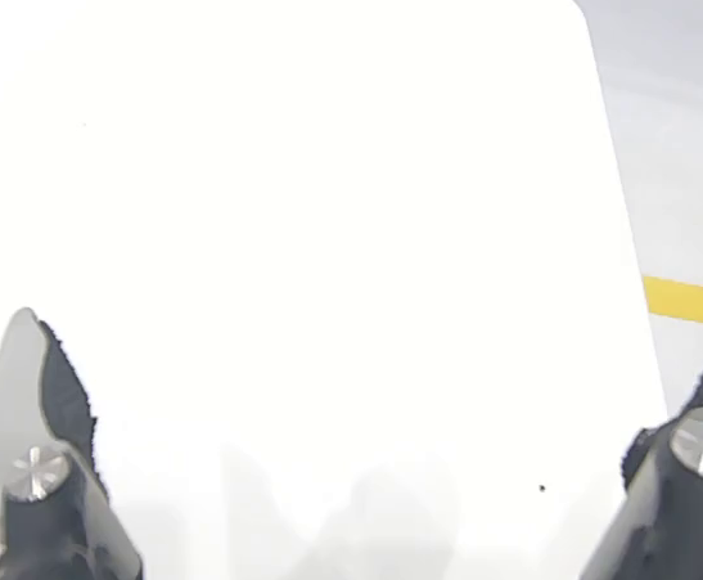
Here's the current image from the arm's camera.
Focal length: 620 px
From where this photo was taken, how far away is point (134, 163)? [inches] Approx. 10.9 in
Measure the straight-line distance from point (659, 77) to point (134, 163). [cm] Approx. 181.8 cm
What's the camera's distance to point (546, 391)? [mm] Approx. 248 mm
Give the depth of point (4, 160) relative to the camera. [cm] Approx. 26.8 cm
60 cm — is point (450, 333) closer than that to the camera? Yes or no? Yes
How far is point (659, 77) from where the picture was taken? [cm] Approx. 170.5 cm
